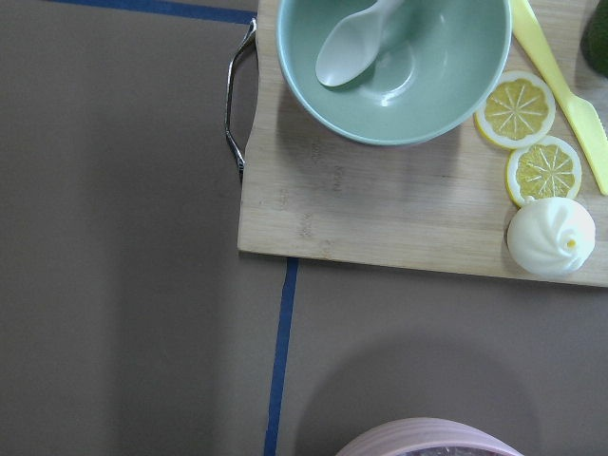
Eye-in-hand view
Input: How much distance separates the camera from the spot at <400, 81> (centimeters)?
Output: ~30.8 centimeters.
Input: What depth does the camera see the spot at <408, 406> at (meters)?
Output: ~0.352 meters.
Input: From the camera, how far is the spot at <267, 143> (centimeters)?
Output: ~33.0 centimeters.
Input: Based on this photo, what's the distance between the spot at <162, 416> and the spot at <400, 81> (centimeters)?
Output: ~31.5 centimeters.
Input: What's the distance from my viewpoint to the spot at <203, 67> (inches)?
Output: ~13.2 inches.
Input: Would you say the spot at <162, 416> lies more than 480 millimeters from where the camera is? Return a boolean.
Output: False
